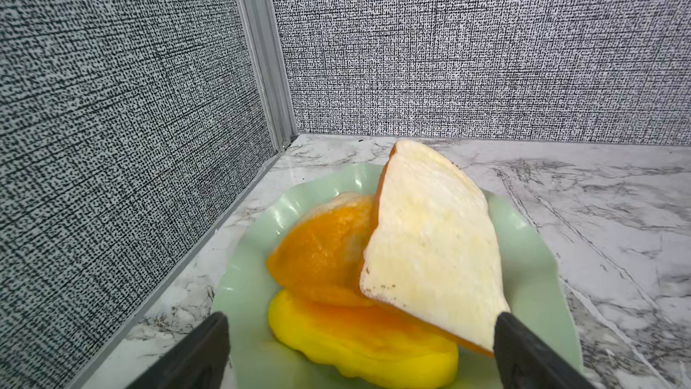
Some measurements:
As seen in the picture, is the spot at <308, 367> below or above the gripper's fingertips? Below.
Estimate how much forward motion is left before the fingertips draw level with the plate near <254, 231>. 4.5 in.
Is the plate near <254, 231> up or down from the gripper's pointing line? Down.
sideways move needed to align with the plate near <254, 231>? Left: 3.2 in.
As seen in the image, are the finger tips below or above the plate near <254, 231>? Below.
